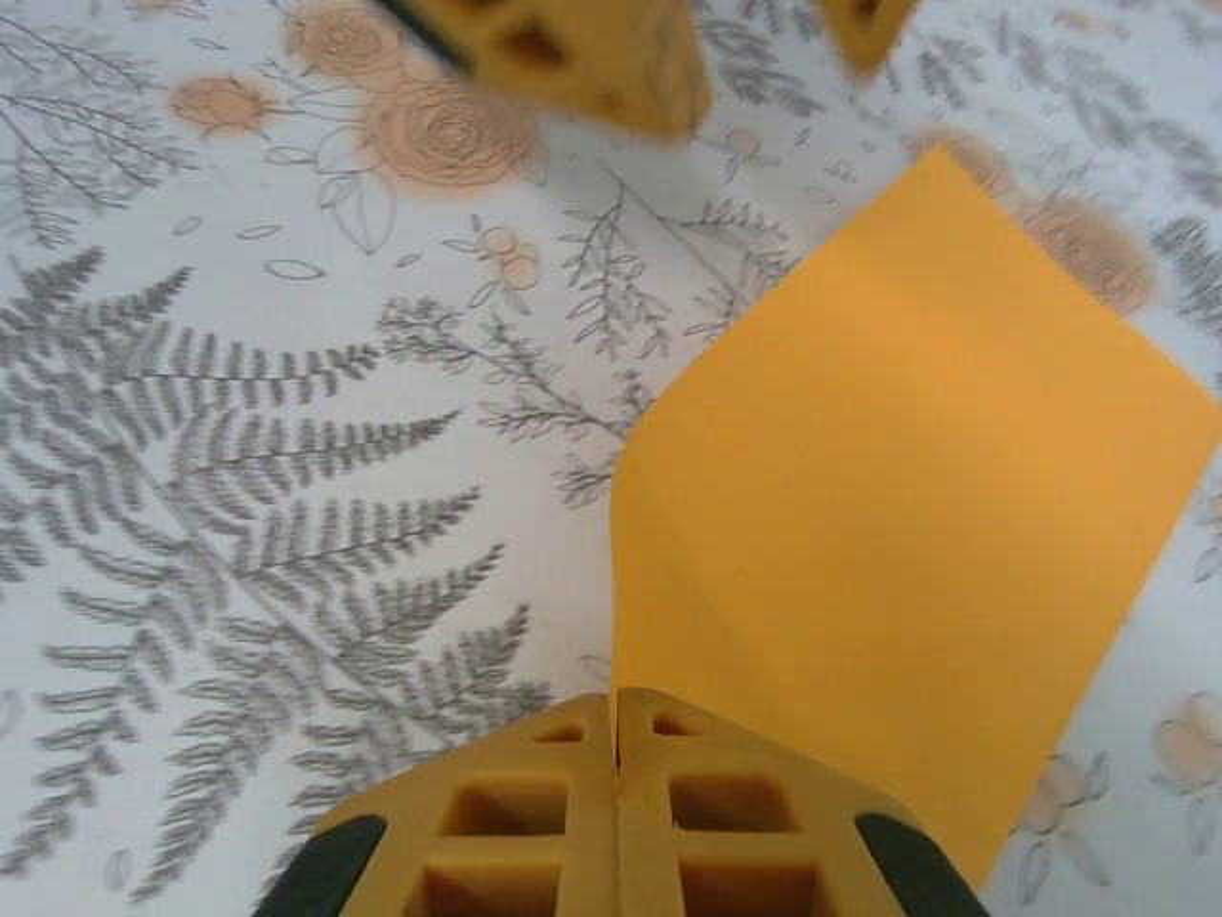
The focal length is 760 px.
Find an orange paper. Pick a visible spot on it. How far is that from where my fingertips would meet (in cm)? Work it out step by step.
Where the fingertips would meet: pixel (617, 731), depth: about 9.4 cm
Orange paper: pixel (898, 507), depth: about 15.5 cm
Ahead = object depth - fingertip depth = 15.5 - 9.4 = 6.1 cm
Right of the fingertips: about 5.8 cm
Down from the fingertips: about -2.4 cm
Straight-line distance = sqrt(ahead^2 + right^2 + down^2) = sqrt(6.1^2 + 5.8^2 + (-2.4)^2) = 8.8 cm
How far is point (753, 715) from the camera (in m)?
0.132
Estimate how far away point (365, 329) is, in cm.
16.2
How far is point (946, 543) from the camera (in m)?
0.152
